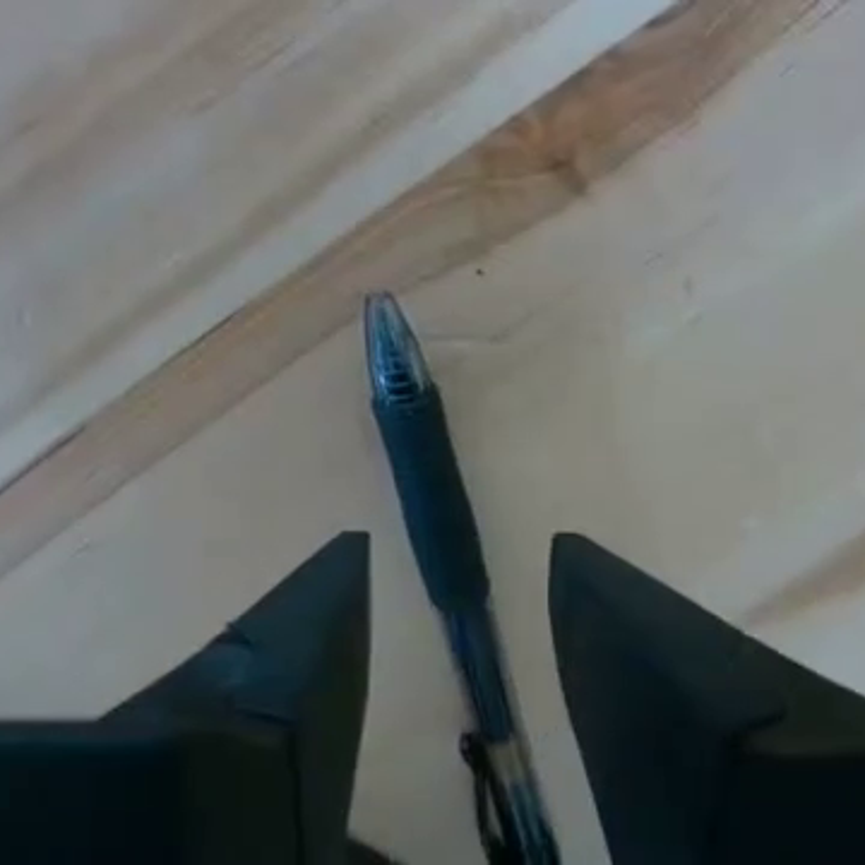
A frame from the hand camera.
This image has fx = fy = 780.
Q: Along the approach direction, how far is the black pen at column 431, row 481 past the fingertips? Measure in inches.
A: 0.6 in.
